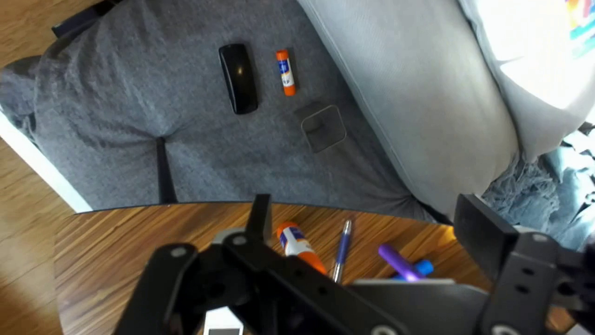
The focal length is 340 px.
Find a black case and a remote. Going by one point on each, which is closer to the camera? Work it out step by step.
Black case: at (238, 79), depth ≈ 76.2 cm
Remote: at (222, 321), depth ≈ 37.9 cm
Compare the depths: 37.9 < 76.2
Closer to the camera: remote
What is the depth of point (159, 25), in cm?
74.8
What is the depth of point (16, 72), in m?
0.779
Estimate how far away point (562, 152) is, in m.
1.016
